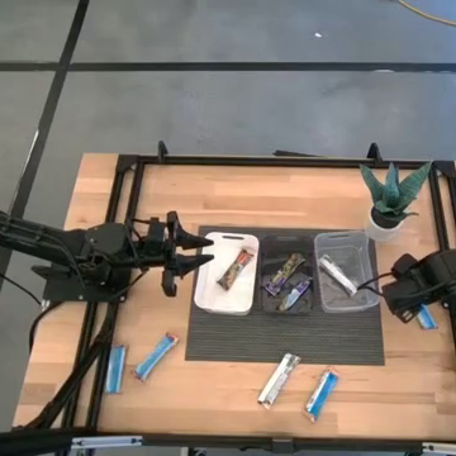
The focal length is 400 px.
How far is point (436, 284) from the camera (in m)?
0.738
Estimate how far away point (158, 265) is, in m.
0.814
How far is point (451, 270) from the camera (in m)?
0.729
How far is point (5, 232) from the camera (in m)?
0.765
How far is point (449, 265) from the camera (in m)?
0.733
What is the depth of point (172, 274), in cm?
76.7
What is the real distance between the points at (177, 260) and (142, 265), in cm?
8.1
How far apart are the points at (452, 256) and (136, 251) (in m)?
0.603
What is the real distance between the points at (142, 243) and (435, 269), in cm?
56.6
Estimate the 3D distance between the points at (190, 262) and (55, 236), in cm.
27.0
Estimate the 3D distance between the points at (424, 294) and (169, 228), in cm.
53.4
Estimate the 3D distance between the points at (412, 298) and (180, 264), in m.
0.462
